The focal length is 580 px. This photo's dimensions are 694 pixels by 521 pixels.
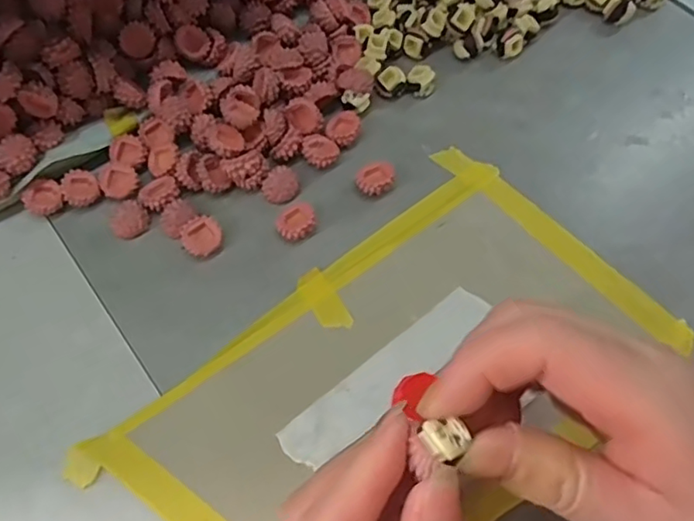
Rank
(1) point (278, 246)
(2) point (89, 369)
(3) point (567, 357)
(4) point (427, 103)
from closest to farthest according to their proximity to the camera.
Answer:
(3) point (567, 357), (2) point (89, 369), (1) point (278, 246), (4) point (427, 103)

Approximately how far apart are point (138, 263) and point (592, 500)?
222 mm

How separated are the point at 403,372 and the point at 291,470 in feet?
0.215

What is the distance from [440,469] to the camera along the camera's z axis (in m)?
0.181

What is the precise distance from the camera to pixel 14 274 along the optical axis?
0.284 metres

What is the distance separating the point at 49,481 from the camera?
0.794 feet

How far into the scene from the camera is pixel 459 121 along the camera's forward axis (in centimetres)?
34.5

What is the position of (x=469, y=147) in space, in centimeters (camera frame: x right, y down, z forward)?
(6.9, -6.4, 33.7)

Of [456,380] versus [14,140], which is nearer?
[456,380]

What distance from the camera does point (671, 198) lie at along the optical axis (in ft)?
1.075

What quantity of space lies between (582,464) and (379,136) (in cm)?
20.6

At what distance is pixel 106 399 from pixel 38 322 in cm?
5.4

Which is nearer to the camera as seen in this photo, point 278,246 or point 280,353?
point 280,353

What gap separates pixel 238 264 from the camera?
291 mm

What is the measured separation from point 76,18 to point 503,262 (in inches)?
10.12

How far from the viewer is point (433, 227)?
0.304 meters

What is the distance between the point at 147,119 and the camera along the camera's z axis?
316mm

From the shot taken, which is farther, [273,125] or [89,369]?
[273,125]

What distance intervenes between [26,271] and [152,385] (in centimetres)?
9.2

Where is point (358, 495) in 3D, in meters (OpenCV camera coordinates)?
(0.003, 0.070, 0.176)

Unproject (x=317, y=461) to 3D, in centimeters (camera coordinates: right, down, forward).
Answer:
(-1.3, 8.6, 24.9)

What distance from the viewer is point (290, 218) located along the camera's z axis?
0.298 meters

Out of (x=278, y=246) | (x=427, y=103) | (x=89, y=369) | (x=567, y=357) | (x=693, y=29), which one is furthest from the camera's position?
(x=693, y=29)
